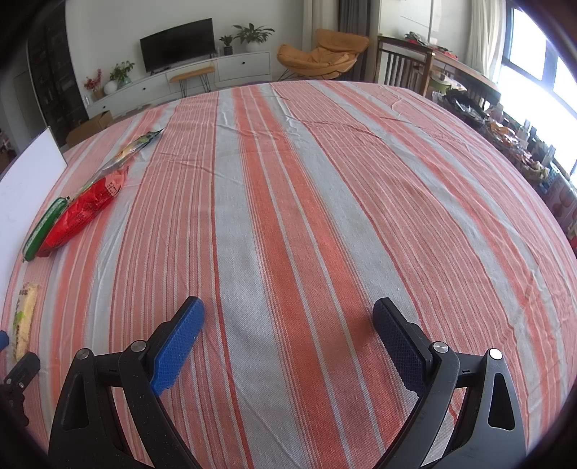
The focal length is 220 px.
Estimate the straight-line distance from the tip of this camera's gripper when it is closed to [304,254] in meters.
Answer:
0.029

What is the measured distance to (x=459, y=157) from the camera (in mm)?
220

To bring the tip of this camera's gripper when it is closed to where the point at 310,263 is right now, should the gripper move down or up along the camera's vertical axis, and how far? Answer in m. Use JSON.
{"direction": "up", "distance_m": 0.022}

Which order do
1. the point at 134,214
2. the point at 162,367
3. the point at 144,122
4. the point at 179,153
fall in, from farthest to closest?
the point at 144,122, the point at 179,153, the point at 134,214, the point at 162,367

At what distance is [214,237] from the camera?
0.145 metres

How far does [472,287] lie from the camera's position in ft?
0.374

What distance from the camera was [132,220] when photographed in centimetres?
15.8

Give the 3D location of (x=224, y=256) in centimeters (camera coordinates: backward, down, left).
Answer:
(-13.6, 1.1, 3.8)

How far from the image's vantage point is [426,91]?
1202mm

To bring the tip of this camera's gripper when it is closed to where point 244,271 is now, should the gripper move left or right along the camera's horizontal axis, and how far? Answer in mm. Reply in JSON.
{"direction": "left", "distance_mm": 25}

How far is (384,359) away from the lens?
3.75 inches

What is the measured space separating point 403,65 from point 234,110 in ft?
6.367

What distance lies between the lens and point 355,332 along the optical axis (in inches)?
4.16

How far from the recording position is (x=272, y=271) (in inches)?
5.08

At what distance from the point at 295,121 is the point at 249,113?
74mm

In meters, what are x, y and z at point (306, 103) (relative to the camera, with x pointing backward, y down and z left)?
(-0.297, -0.208, -0.033)

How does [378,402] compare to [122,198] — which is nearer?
[378,402]

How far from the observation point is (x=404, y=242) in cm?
13.9

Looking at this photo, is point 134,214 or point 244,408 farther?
point 134,214

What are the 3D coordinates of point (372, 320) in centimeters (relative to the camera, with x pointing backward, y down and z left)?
(-10.9, 4.5, -4.8)

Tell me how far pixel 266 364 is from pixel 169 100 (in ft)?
9.176

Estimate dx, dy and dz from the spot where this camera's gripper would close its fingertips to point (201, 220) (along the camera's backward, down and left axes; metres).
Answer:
(-0.025, -0.050, 0.063)

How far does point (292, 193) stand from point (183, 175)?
108 millimetres

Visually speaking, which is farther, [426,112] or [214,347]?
[426,112]

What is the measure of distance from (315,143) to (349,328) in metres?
0.182

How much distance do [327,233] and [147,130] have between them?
0.330 metres

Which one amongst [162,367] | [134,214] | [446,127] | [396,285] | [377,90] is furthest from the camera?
[377,90]
